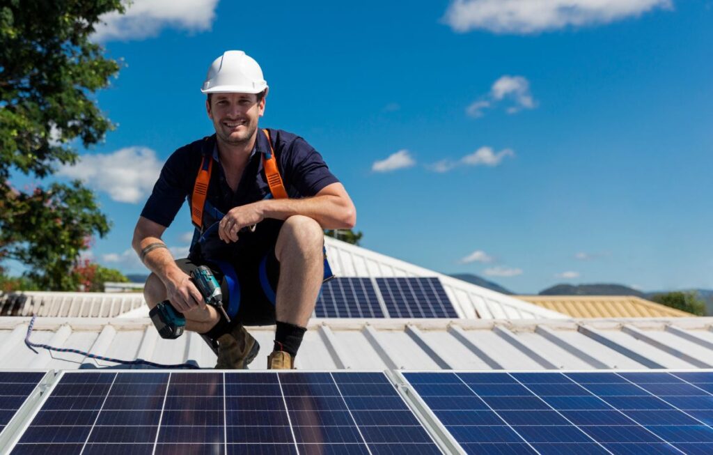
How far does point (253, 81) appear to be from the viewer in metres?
5.05

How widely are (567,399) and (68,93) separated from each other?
1724 centimetres

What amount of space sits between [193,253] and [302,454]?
2.78 meters

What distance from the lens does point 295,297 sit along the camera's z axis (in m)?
4.88

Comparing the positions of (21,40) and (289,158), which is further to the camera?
(21,40)

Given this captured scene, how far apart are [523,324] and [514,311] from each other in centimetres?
847

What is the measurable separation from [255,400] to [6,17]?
50.0ft

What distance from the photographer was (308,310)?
4.94m

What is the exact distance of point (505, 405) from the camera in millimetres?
4102

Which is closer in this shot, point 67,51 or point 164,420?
point 164,420

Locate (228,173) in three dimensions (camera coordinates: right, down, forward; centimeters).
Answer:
(-102, -43, 527)

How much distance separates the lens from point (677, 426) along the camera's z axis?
3.91 meters

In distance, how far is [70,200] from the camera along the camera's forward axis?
61.3ft

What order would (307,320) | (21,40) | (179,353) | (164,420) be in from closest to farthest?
(164,420)
(307,320)
(179,353)
(21,40)

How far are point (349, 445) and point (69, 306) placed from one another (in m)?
19.0

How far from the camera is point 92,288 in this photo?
32812 millimetres

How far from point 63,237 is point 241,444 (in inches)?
669

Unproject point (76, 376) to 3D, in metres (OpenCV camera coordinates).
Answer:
(-1.73, 0.92, 4.08)

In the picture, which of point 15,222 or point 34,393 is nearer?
point 34,393

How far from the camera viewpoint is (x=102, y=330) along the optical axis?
22.2ft

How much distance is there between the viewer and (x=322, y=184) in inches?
201

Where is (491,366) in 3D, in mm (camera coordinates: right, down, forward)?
(1244, 1279, 6113)

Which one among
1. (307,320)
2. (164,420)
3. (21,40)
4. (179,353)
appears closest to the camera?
(164,420)
